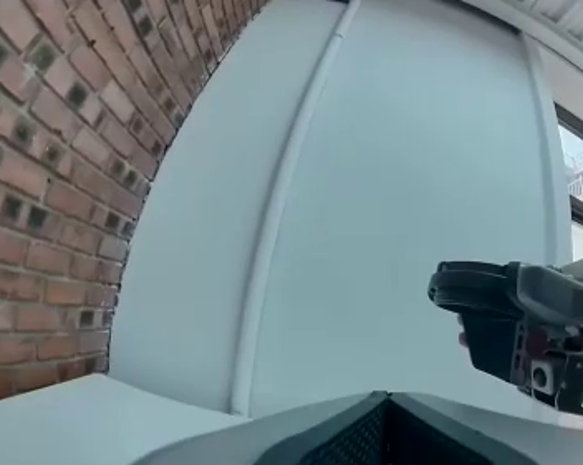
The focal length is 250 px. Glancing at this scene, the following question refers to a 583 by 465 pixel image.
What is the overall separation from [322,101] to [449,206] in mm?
506

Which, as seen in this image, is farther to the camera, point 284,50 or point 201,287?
point 284,50

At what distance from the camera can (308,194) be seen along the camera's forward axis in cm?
67.3

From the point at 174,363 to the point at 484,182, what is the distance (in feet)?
3.329

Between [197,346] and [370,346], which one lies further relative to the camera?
[197,346]

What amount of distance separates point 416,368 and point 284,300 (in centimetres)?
37.5

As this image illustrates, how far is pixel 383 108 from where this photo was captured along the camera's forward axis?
73.4 cm

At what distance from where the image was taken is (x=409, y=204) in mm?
630

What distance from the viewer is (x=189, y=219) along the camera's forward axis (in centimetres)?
69.5

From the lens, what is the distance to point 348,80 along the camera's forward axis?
2.566ft

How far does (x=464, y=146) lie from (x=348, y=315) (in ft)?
2.129

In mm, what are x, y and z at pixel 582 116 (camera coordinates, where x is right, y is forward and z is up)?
(1859, 915, 949)

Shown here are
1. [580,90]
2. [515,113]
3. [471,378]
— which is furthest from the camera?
[580,90]

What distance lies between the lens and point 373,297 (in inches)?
22.59

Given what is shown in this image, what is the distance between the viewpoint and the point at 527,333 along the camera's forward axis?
0.131m

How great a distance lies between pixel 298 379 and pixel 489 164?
863 mm

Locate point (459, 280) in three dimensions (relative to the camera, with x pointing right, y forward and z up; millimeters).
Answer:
(123, 154, -34)

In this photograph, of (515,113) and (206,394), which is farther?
(515,113)

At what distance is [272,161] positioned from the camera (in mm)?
714

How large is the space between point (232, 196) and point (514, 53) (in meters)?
1.451

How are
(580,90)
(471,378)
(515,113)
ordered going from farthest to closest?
(580,90) → (515,113) → (471,378)

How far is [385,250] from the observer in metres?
0.603

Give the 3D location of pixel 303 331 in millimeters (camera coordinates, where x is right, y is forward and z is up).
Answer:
(21, 575, -235)
